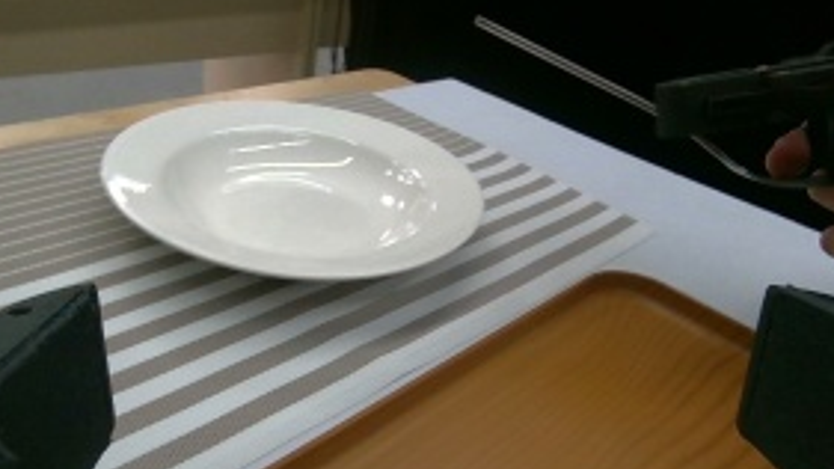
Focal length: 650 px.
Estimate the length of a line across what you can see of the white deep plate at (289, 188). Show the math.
Physical size ≈ 20.4 cm
Edges: (108, 189), (479, 189)
Apparent size = 479 - 108 = 371 px
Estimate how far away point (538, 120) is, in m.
0.607
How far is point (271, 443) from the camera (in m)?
0.251
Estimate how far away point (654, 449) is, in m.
0.272
